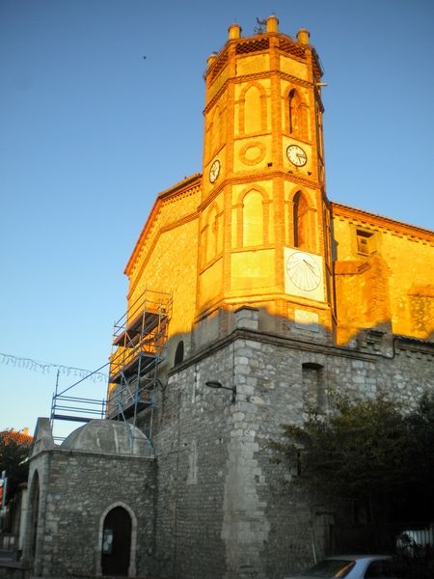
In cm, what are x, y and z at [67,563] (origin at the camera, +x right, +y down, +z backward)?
(-420, 771, -1664)

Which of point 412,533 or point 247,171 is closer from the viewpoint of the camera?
point 412,533

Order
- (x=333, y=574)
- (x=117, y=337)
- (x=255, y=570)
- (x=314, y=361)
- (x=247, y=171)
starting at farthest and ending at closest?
1. (x=117, y=337)
2. (x=247, y=171)
3. (x=314, y=361)
4. (x=255, y=570)
5. (x=333, y=574)

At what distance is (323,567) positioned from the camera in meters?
11.0

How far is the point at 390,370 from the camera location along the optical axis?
57.5 feet

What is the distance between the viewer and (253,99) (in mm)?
20312

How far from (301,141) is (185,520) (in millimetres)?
12463

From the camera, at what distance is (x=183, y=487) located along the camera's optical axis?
16.8 metres

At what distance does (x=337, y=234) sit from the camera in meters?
21.4

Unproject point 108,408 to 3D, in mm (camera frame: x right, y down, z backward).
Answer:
(-4842, 5316, -26328)

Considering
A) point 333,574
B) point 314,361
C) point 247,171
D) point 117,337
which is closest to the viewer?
point 333,574

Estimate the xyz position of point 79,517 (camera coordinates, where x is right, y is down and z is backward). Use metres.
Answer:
(-4.01, 6.65, -17.20)

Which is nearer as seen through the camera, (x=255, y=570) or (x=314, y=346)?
(x=255, y=570)

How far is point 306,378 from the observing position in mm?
16250

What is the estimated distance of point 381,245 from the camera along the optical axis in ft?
73.5

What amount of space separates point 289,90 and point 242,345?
1002cm

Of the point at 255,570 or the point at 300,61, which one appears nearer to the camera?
the point at 255,570

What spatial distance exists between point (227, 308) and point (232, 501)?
5.60 m

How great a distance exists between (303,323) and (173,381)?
493cm

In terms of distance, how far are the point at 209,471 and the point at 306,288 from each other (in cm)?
598

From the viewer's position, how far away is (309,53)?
2145 cm

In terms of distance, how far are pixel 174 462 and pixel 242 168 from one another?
9.54m

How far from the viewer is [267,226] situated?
18125 mm
